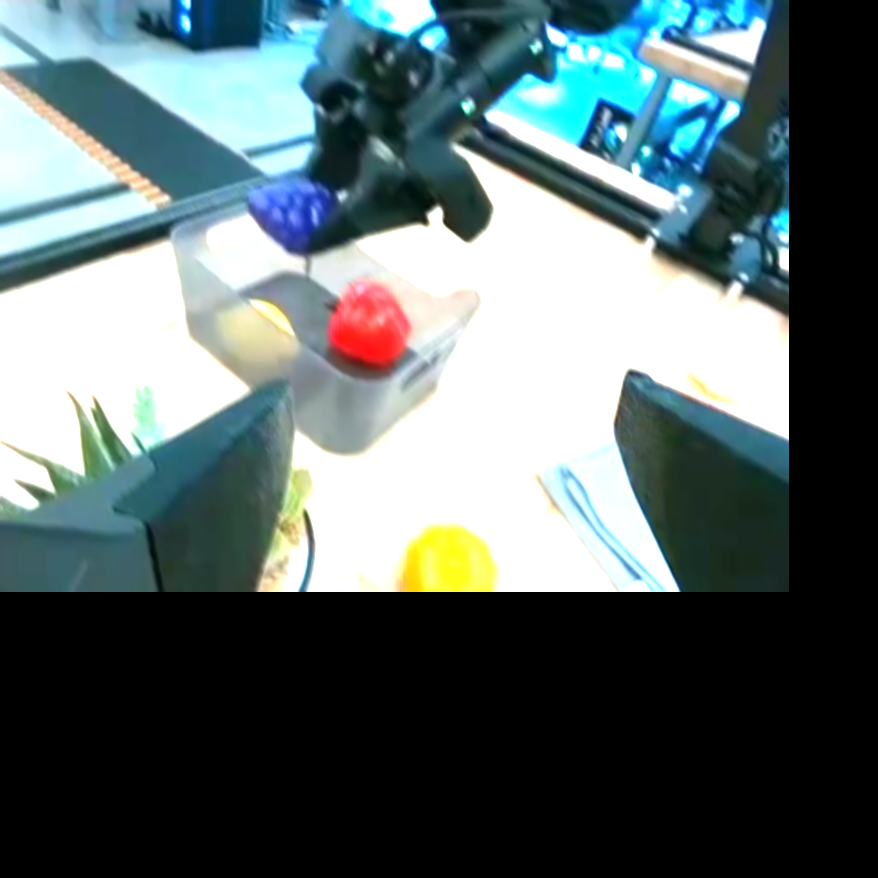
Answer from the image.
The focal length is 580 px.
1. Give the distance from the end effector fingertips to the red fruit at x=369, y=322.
31.3 centimeters
